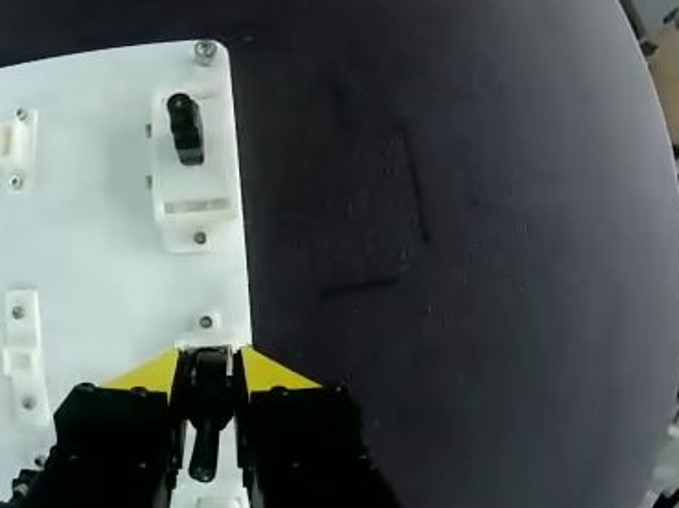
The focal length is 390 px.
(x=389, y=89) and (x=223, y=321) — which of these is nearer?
(x=223, y=321)

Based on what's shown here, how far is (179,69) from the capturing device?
0.462 ft

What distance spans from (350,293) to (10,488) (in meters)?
0.187

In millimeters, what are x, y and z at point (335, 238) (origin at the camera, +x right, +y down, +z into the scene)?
(-2, -7, 167)

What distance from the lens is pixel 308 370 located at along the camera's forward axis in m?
0.161

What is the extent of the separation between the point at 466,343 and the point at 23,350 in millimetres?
200

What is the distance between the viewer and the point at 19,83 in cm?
11.7

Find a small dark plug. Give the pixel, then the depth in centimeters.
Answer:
[207, 418], 8.9 centimeters

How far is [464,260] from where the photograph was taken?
0.187m

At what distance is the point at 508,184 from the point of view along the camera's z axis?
200 millimetres

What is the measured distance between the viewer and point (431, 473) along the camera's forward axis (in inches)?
7.11

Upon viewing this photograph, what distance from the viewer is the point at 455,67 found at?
19.4 centimetres

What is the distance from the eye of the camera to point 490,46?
8.09 inches

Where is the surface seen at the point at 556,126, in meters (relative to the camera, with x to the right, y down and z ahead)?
(0.149, -0.075, 0.218)

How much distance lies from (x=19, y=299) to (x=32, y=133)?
0.071m

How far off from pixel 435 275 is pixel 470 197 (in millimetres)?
44

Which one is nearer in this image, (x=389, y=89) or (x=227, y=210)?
(x=227, y=210)

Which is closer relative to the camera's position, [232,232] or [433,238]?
[232,232]
